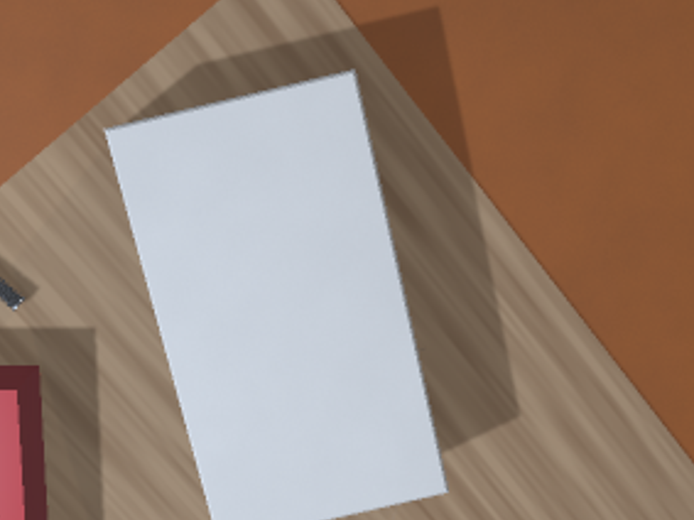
From where the picture was taken, pixel (420, 275) is about 14.3 inches away.
Pixel (60, 354) is at a depth of 14.3 inches.
Taking depth into account, pixel (584, 187) and the box located at (280, 305) are 4.1 inches apart.
The range from the camera to the box located at (280, 305) is 12.9 inches.
The depth of pixel (297, 77) is 13.9 inches.
The actual distance between pixel (297, 77) and pixel (60, 354) is close to 4.5 inches.
